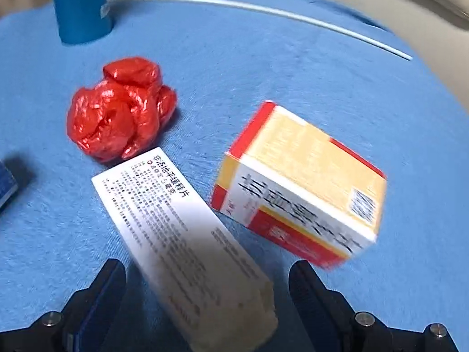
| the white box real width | 4.5 cm |
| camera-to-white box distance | 12.8 cm |
